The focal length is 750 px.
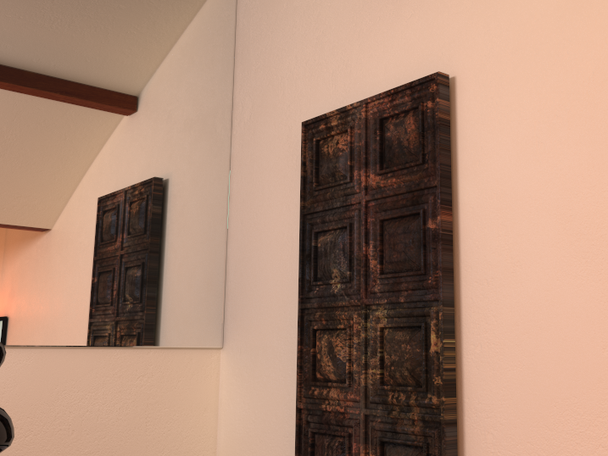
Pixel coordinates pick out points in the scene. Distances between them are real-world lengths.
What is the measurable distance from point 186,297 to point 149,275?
6.7 inches

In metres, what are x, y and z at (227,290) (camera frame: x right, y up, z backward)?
(-0.30, -0.24, -2.97)

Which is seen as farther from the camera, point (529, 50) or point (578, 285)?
point (529, 50)

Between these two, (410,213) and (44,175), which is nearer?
(410,213)

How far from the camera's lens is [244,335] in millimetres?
2836

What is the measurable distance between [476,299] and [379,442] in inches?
19.9

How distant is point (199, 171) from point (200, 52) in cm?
50

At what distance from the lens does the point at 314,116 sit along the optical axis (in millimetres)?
2672

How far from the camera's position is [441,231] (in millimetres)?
2015

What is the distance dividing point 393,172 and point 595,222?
0.67 meters

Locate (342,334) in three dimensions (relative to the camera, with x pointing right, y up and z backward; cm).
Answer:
(12, -33, -230)

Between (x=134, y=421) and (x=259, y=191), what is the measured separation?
947mm

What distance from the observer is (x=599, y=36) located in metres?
1.78

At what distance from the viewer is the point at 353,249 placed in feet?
7.59

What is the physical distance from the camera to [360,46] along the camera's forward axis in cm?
252

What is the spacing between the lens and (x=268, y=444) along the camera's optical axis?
2.64m

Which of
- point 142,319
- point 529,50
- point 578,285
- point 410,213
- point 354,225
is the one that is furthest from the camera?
point 142,319

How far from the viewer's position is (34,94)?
264 cm

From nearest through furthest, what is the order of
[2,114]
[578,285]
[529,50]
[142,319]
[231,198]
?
[578,285] < [529,50] < [2,114] < [142,319] < [231,198]

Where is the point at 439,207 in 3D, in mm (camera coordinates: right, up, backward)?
(370, 57, -2030)

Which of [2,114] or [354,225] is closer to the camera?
[354,225]

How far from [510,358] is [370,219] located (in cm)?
62

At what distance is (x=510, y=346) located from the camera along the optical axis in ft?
6.12
